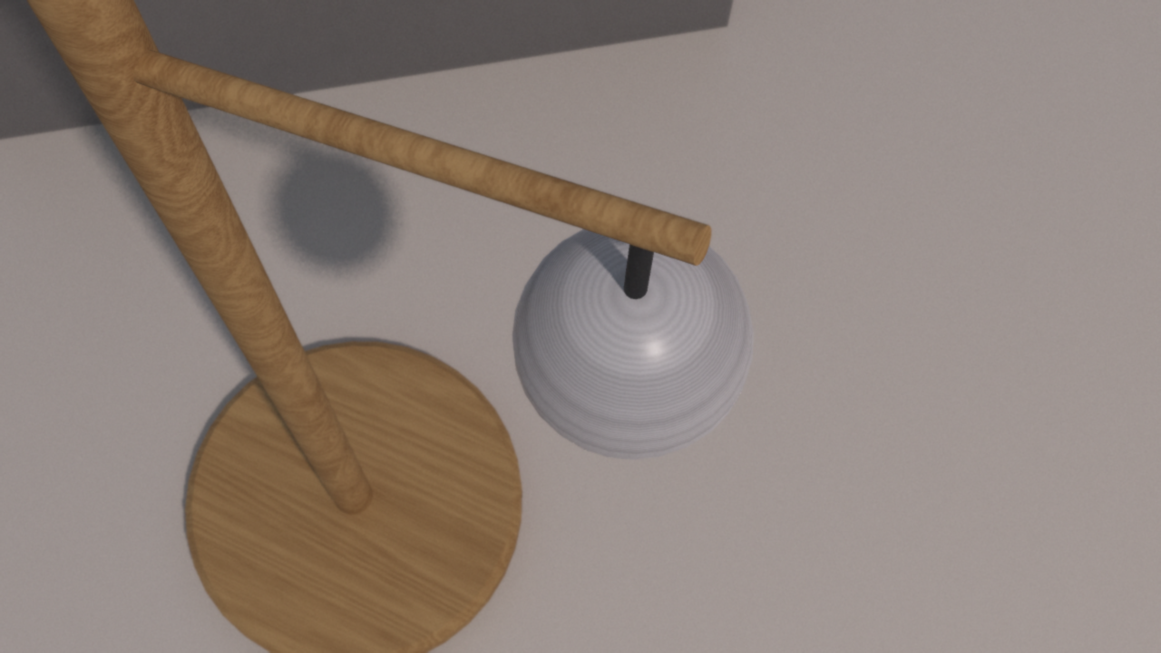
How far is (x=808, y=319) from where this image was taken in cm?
51.3

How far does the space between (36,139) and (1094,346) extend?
0.413m

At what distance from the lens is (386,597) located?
45.9 centimetres

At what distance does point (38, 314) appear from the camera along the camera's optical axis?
50.7cm

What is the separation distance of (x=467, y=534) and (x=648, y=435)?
0.275m

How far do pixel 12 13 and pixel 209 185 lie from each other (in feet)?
0.865

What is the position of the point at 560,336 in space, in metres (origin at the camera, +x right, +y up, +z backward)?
(-0.003, -0.001, -0.199)

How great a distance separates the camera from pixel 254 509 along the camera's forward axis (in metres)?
0.469

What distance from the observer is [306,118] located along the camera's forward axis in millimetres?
195

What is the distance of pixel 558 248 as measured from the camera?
8.25 inches

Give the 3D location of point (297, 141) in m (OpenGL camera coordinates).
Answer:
(-0.111, 0.073, -0.536)

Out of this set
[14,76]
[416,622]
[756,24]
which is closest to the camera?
[416,622]

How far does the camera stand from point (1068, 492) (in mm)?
491

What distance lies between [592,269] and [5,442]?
35.9cm

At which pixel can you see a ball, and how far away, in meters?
(630, 348), 0.196 meters

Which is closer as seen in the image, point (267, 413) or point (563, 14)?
point (267, 413)

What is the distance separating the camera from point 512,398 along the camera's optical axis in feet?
1.639

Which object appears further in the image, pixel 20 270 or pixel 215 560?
pixel 20 270
